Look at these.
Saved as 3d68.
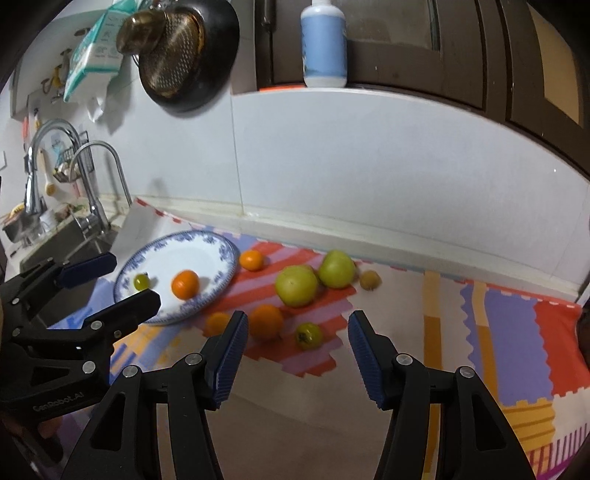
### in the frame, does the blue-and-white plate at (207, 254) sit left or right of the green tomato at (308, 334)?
left

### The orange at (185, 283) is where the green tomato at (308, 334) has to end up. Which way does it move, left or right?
left

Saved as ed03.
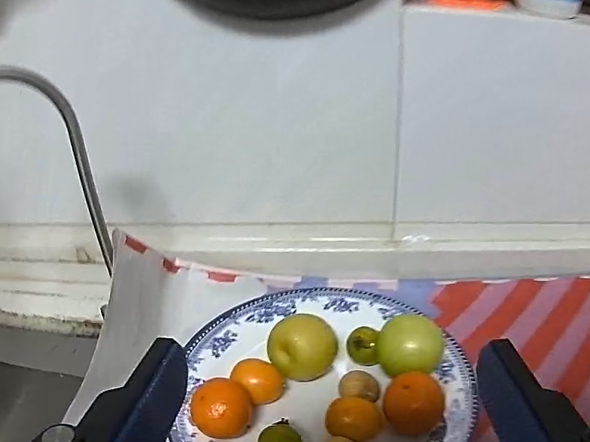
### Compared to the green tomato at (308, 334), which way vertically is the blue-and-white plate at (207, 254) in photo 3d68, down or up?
up

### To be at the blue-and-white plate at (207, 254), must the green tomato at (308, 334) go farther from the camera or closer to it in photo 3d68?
farther

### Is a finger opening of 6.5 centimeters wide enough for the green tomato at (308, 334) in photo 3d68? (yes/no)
yes

